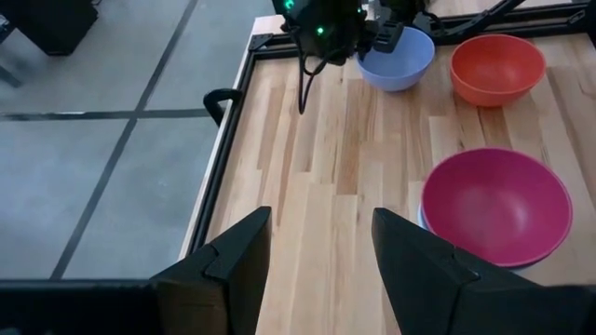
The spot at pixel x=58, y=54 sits 286 centimeters from the camera.
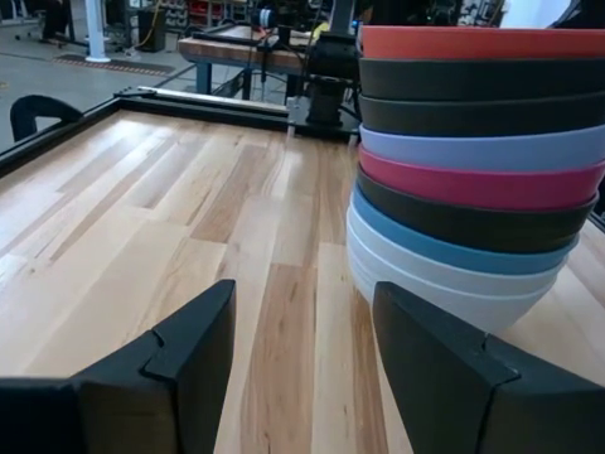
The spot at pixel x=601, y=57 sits 20 centimeters from the camera.
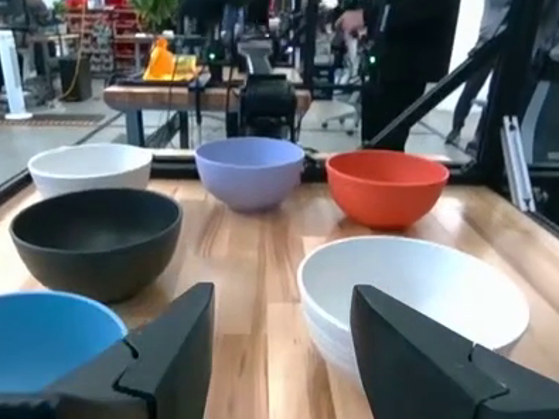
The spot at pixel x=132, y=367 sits 6 centimeters from the camera.
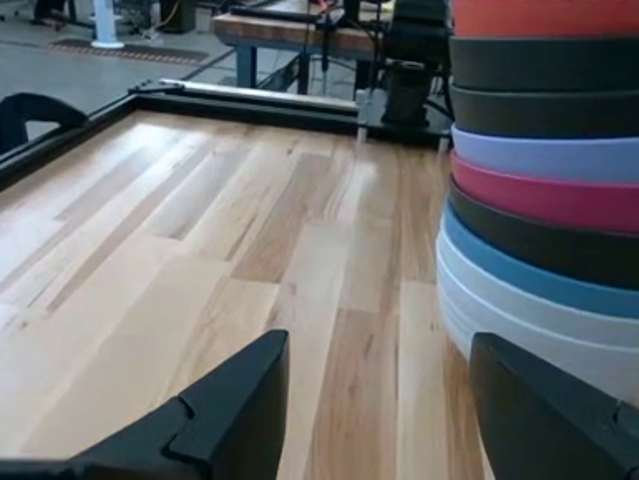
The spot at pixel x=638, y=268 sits 21 centimeters from the camera.
